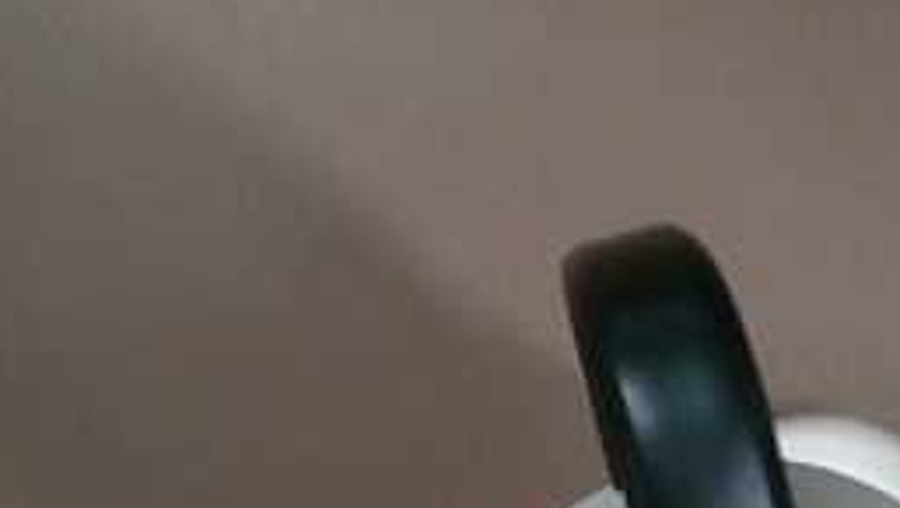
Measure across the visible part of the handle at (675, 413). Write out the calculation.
True size ~ 1.6 cm
Edges: (599, 434), (761, 391)
Apparent size = sqrt((761 - 599)**2 + (434 - 391)**2) = 168 px
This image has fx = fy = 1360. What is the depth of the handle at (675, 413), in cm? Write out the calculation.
Depth = focal length * true size / apparent size = 1360 * 1.6 / 168 = 13.0 cm
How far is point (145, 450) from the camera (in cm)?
32.4
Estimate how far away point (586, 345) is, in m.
0.131
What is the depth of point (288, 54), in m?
0.316
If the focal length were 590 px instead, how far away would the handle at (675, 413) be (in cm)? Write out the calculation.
Depth = focal length * true size / apparent size = 590 * 1.6 / 168 = 5.6 cm
